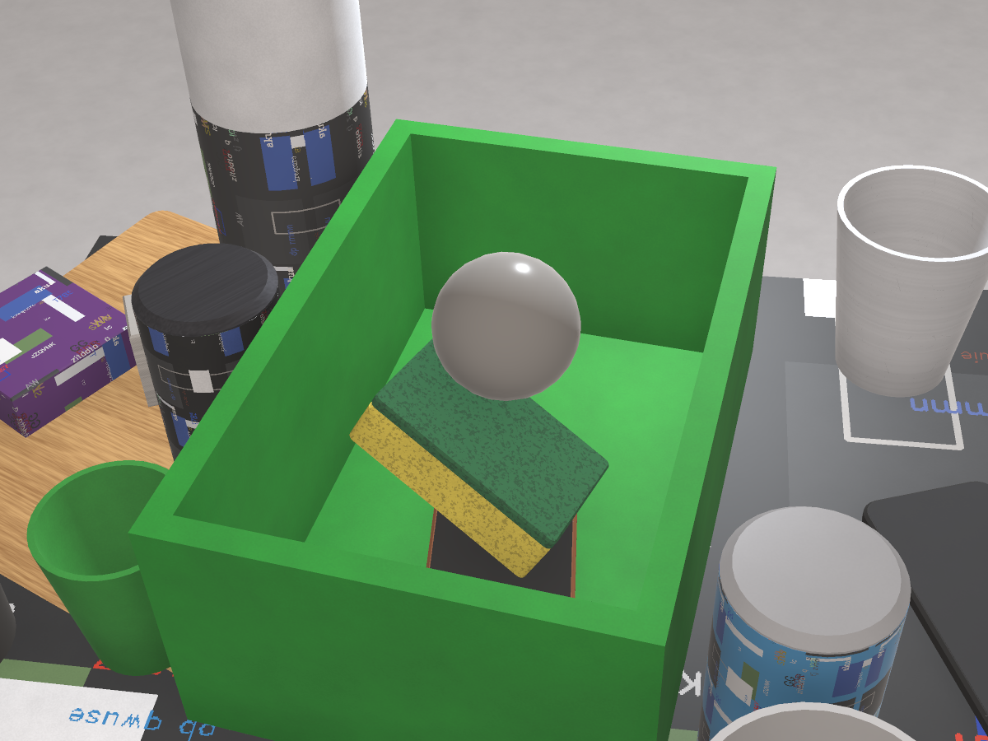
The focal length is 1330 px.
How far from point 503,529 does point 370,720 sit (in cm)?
10.3

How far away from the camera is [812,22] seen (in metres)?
2.754

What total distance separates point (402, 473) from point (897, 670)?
0.233 metres

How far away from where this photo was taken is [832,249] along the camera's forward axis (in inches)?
85.35

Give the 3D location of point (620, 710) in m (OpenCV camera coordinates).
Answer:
(0.045, 0.122, 0.475)

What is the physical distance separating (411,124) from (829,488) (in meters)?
0.285

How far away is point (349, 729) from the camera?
536 mm

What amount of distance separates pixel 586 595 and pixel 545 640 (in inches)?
5.93

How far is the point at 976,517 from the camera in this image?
2.065 feet

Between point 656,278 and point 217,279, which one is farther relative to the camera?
point 656,278

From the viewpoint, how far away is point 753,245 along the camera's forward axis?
60.9 centimetres

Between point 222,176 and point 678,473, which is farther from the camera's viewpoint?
point 222,176

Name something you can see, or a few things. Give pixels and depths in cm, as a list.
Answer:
- can (803, 616): 44.8 cm
- ball (505, 326): 56.2 cm

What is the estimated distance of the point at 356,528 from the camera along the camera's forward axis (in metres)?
0.643

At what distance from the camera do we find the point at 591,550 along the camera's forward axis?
2.061 ft

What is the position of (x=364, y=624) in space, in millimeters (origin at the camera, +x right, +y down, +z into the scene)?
(-47, 93, 484)

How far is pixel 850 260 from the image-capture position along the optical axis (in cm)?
66.2
